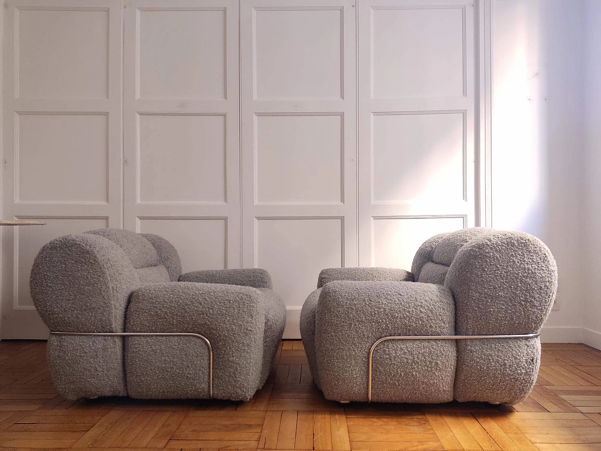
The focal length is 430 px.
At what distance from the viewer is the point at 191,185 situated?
110 inches

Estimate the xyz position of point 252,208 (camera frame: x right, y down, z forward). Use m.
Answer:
(-0.31, -0.11, 2.78)

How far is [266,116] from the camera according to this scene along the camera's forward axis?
281cm

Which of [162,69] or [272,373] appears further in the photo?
[162,69]

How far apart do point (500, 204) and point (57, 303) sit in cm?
252

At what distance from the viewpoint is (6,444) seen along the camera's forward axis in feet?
4.41

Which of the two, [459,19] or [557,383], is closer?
[557,383]

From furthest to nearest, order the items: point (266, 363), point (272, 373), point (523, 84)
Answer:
point (523, 84)
point (272, 373)
point (266, 363)

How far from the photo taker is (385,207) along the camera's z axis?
109 inches

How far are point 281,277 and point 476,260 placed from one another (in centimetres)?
151

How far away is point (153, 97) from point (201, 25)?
569mm

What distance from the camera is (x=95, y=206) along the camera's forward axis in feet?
9.12

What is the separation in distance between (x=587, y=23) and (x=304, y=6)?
179cm

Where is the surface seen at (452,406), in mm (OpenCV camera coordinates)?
(579, 691, 1635)

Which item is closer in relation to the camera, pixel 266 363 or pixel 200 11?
pixel 266 363

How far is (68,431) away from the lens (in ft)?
4.67

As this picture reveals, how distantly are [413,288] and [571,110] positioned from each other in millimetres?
2032

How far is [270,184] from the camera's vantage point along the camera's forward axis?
2807mm

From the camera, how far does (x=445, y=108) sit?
110 inches

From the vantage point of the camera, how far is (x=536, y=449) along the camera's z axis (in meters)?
1.31

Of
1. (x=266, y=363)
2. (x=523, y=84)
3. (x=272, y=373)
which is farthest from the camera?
(x=523, y=84)

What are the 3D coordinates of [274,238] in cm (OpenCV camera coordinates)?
(-17, 8, 279)

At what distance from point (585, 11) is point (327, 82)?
5.52 feet
